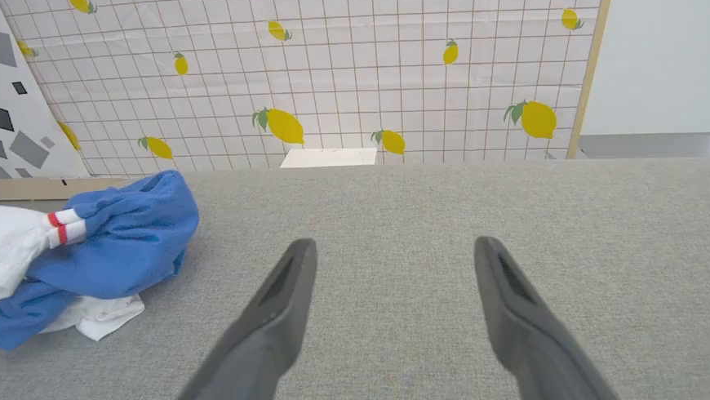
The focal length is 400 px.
**Question:** Find out if the point at <508, 318> is farther than 34mm from the camera
Write 1 for yes and 0 for no.
**Answer:** 1

**Question:** Find out if the point at <46, 143> is farther than 500mm from the camera
Write 1 for yes and 0 for no.
**Answer:** 1

**Question:** Find out if the point at <130, 322> is farther than 170mm from the camera
Write 1 for yes and 0 for no.
**Answer:** 1

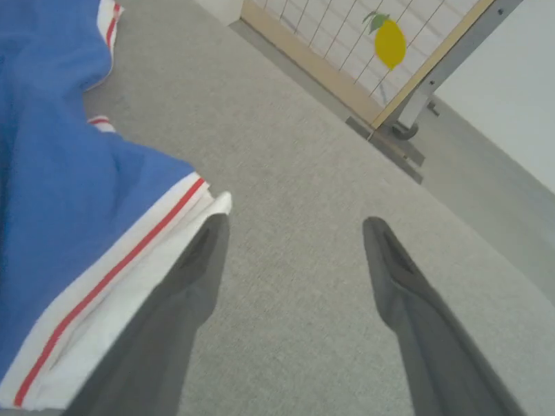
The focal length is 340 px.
**Question:** Find out if the point at <81, 100> is farther than 400mm from the camera
Write 1 for yes and 0 for no.
**Answer:** 0

**Question:** Find out if the point at <92, 78> is farther than 340mm from the camera
Write 1 for yes and 0 for no.
**Answer:** 0

**Question:** Find out if the point at <300, 355> is farther than 380mm from the camera
Write 1 for yes and 0 for no.
**Answer:** 0

